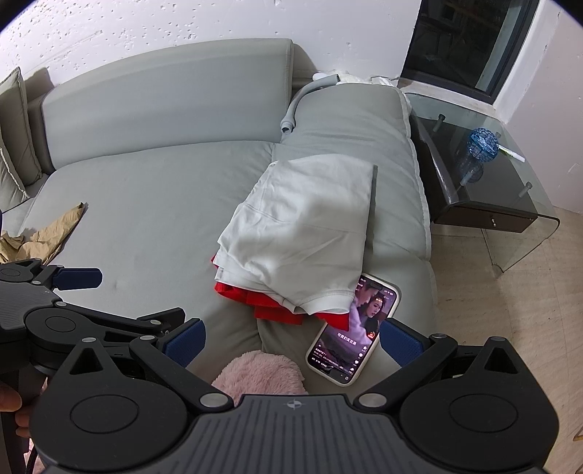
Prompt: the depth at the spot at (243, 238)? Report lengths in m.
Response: ~0.412 metres

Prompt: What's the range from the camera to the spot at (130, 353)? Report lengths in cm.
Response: ~7.1 centimetres

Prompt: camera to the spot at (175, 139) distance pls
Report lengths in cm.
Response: ~63.4 centimetres

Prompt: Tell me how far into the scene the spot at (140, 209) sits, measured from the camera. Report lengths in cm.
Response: ~52.2 centimetres

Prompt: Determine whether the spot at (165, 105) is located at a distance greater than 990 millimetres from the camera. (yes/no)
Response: No

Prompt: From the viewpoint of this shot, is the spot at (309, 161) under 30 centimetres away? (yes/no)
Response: No

